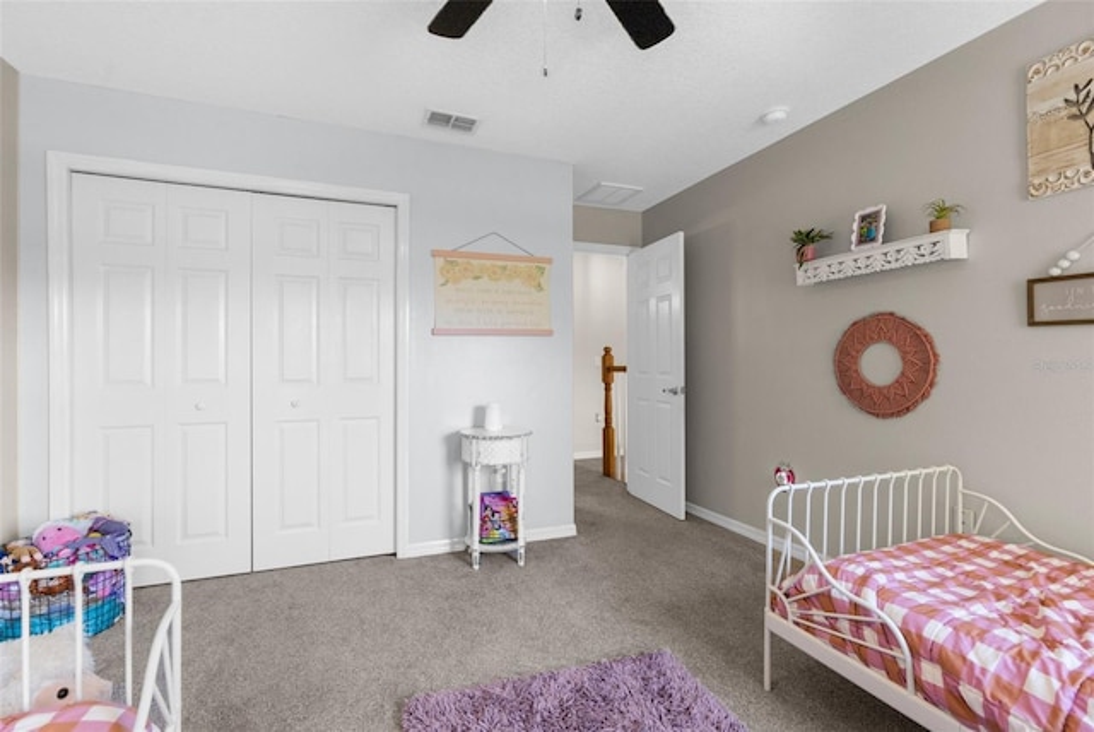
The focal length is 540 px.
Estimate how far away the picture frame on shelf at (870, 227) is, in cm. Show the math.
Edge pixels: (883, 204), (852, 250)
Physical span ≈ 27.0 cm
Span in pixels = sqrt((883 - 852)^2 + (250 - 204)^2) = 55 px
Depth = focal length * physical span / span in pixels = 540 * 27.0 / 55 = 265.1 cm
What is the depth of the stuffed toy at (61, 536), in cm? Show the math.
Edge pixels: (42, 554), (91, 520)
Physical span ≈ 25.9 cm
Span in pixels = sqrt((91 - 42)^2 + (554 - 520)^2) = 60 px
Depth = focal length * physical span / span in pixels = 540 * 25.9 / 60 = 233.1 cm
